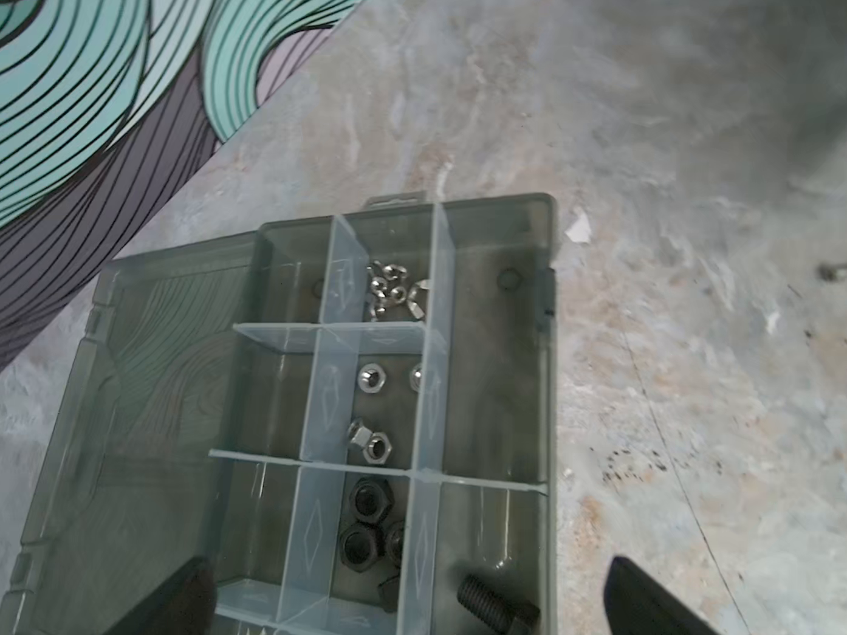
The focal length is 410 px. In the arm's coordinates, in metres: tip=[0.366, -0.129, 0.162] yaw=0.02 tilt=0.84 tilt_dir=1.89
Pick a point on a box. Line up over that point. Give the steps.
Box: pixel (541, 409)
Spot straight below the gripper: (498, 516)
Offset right in the image ≈ 0.029 m
Offset up in the image ≈ 0.054 m
Image right, in the arm's axes = (cos(yaw), sin(yaw)) = (cos(0.02), sin(0.02)) = (1.000, 0.020)
Image up, in the arm's axes = (-sin(yaw), cos(yaw)) = (-0.020, 1.000)
Move = offset right × image right + offset up × image up = 0.029 × (1.000, 0.020) + 0.054 × (-0.020, 1.000) = (0.028, 0.055) m
Target = tip + move = (0.366, -0.129) + (0.028, 0.055) = (0.394, -0.074) m
Distance to move = √(0.028² + 0.055²) = 0.062 m
Lined up to begin with (within 0.02 m)? 0.062 ≥ 0.02, so no
